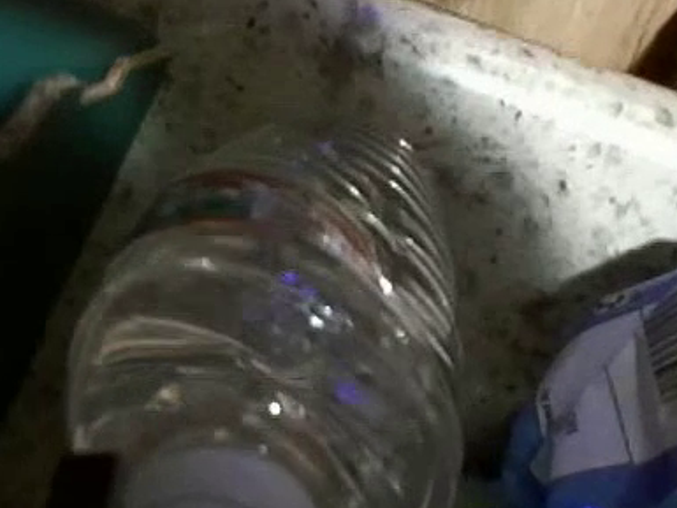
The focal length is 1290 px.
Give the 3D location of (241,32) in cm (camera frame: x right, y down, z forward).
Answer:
(-2.6, -5.7, 33.8)

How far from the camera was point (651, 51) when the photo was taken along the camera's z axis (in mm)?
1177

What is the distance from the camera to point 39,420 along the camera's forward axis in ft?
1.179

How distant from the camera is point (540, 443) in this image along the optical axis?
0.976ft

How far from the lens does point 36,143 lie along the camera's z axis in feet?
0.704

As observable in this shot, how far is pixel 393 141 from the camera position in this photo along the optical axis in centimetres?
34.2

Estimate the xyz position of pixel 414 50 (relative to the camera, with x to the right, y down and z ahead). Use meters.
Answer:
(0.018, -0.051, 0.340)

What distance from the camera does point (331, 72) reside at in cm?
34.0

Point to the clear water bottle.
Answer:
[292, 310]

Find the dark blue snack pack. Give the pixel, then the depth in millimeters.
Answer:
(618, 466), 270 millimeters

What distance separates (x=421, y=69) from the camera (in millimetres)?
340

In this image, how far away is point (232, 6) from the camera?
1.104 ft
